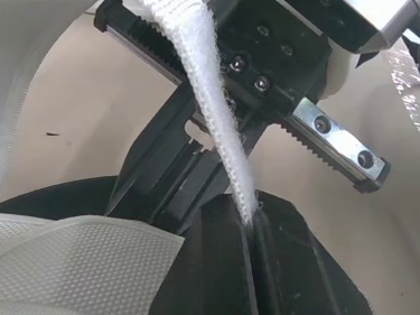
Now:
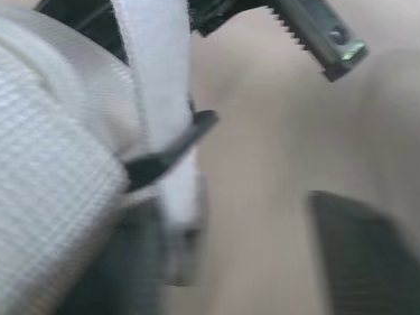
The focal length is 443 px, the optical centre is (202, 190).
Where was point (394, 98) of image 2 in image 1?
[387, 143]
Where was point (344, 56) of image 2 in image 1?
[372, 177]
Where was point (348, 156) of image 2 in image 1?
[368, 220]
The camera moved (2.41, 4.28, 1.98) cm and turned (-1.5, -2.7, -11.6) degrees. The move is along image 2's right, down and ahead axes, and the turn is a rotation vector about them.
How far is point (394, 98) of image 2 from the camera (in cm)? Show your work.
In image 1: (387, 143)
Lens distortion: small
Corrected for the turn = (387, 143) rotated by (1.5, 2.7, 11.6) degrees = (419, 171)
Shift in y = 171 - 98 = 73 px
Pixels from centre = 171 - 190 = -19 px
Depth = (focal length * move down - pixels from centre * move ahead) / shift = (443 * 4.28 - (-19) * 1.98) / 73 = (1896.04 - (-37.62)) / 73 = 1933.66 / 73 = 26.5 cm
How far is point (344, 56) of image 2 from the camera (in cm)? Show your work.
In image 1: (372, 177)
Lens distortion: small
Corrected for the turn = (372, 177) rotated by (1.5, 2.7, 11.6) degrees = (397, 202)
Shift in y = 202 - 56 = 146 px
Pixels from centre = 202 - 190 = 12 px
Depth = (focal length * move down - pixels from centre * move ahead) / shift = (443 * 4.28 - 12 * 1.98) / 146 = (1896.04 - 23.76) / 146 = 1872.28 / 146 = 12.8 cm
